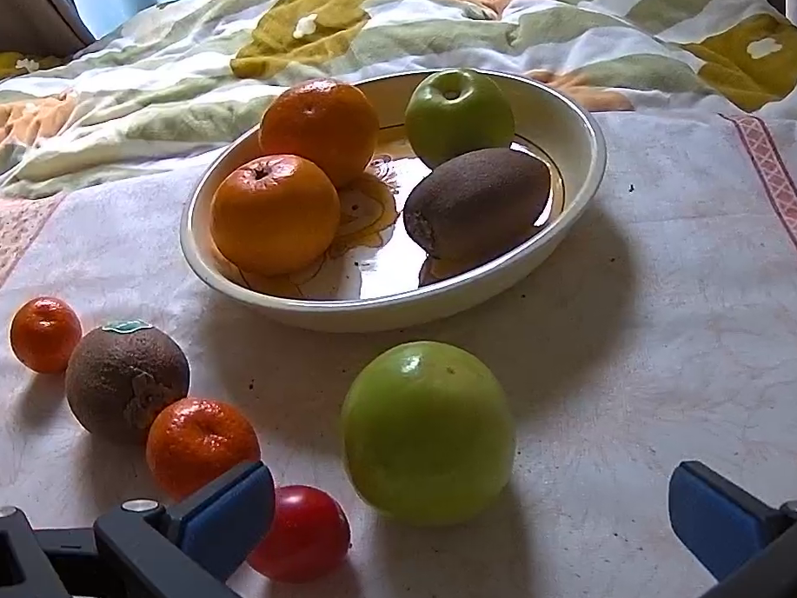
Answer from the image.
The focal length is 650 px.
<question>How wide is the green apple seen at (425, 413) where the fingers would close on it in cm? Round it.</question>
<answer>5 centimeters.</answer>
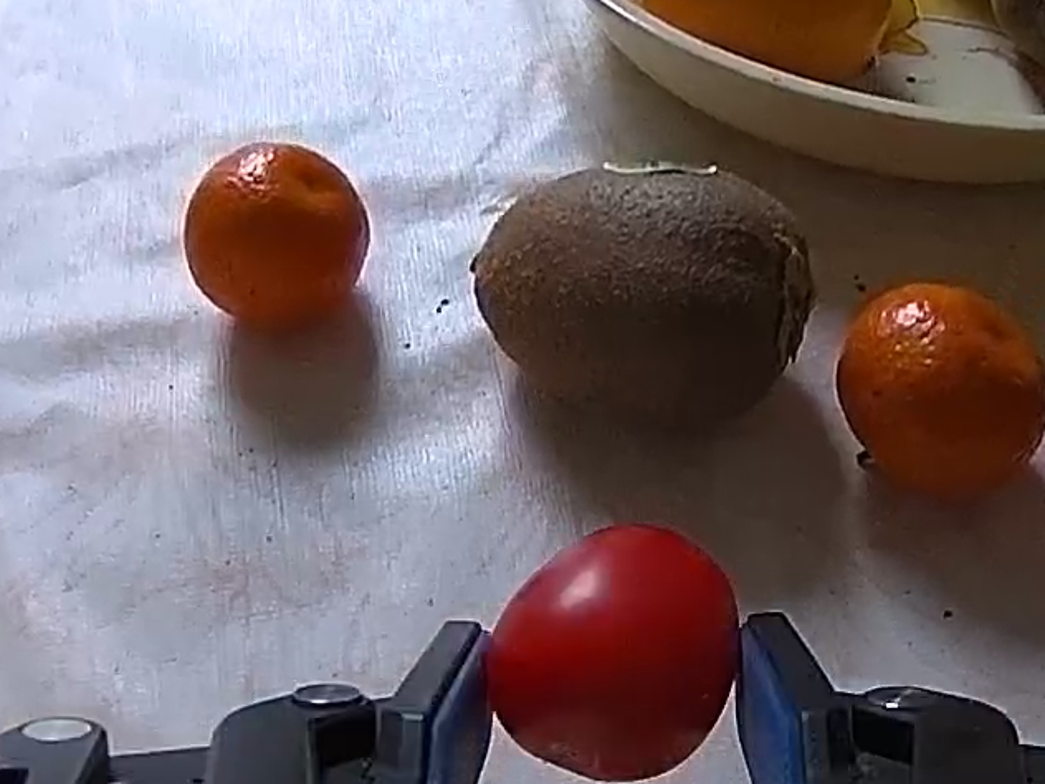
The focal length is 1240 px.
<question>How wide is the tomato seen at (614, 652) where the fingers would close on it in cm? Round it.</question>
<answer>3 centimeters.</answer>
